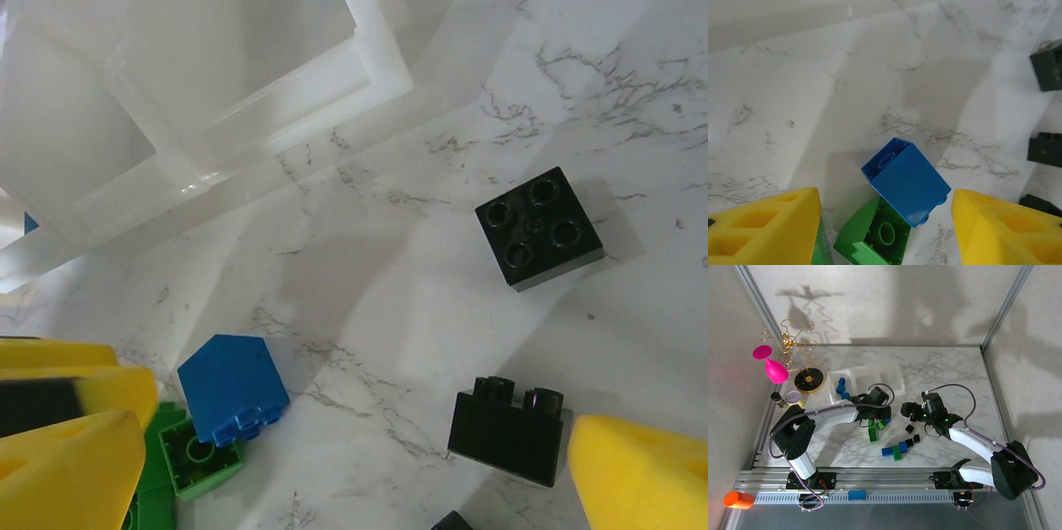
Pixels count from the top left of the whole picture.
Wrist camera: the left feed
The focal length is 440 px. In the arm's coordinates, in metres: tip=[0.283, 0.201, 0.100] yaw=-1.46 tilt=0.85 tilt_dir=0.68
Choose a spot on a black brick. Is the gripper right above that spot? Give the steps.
Black brick: at (509, 434)
Where the gripper would land: (450, 418)
Offset right in the picture ≈ 0.019 m
Offset up in the picture ≈ -0.003 m
Picture right, in the arm's axes = (cos(yaw), sin(yaw)) = (cos(-1.46), sin(-1.46)) = (0.111, -0.994)
Picture up, in the arm's axes = (-sin(yaw), cos(yaw)) = (0.994, 0.111)
Move = offset right × picture right + offset up × picture up = 0.019 × (0.111, -0.994) + (-0.003) × (0.994, 0.111) = (-0.001, -0.019) m
Goal = tip + move = (0.283, 0.201) + (-0.001, -0.019) = (0.282, 0.182) m
Length of the move = √((-0.001)² + (-0.019)²) = 0.019 m
Lined up (within 0.02 m)? 0.019 < 0.02, so yes
